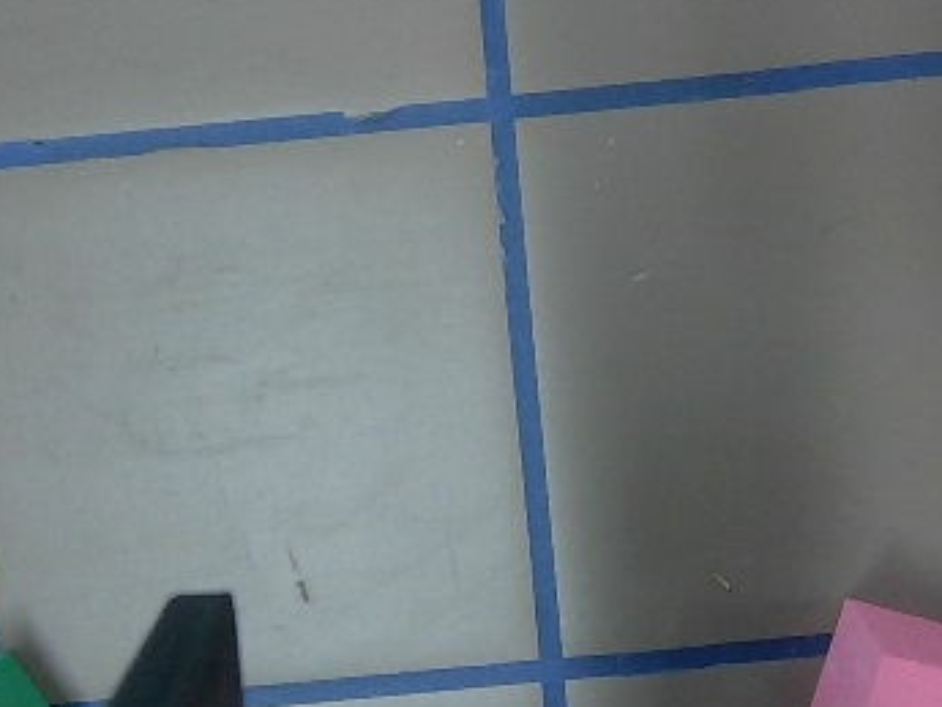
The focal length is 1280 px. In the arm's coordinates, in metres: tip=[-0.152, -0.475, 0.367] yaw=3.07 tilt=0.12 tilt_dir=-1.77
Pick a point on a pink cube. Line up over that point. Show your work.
Pink cube: at (910, 689)
Where the gripper would land: (567, 317)
Gap right in the picture ≈ 0.124 m
Gap up in the picture ≈ -0.131 m
Picture right, in the arm's axes = (cos(yaw), sin(yaw)) = (cos(3.07), sin(3.07)) = (-0.997, 0.072)
Picture up, in the arm's axes = (-sin(yaw), cos(yaw)) = (-0.072, -0.997)
Move = gap right · picture right + gap up · picture up = 0.124 · (-0.997, 0.072) + (-0.131) · (-0.072, -0.997) = (-0.114, 0.140) m
Goal = tip + move = (-0.152, -0.475) + (-0.114, 0.140) = (-0.266, -0.335) m
Length of the move = √((-0.114)² + 0.140²) = 0.181 m
Lined up before the move (within 0.02 m)? 0.181 ≥ 0.02, so no
